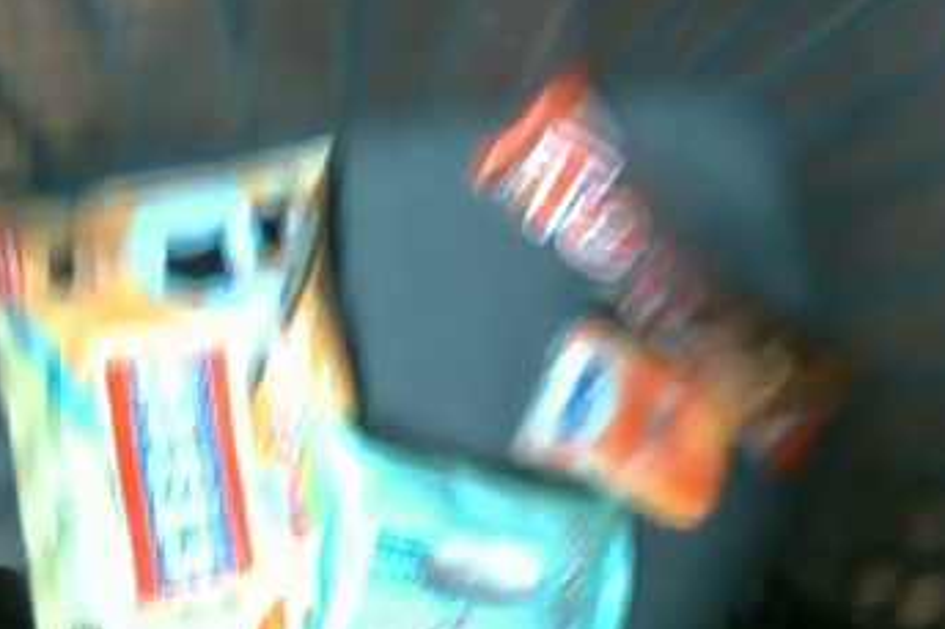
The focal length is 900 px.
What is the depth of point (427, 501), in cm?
32.3
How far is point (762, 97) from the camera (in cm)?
35.4
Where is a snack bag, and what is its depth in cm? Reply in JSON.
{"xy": [482, 564], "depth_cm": 32.0}
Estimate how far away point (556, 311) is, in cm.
35.6
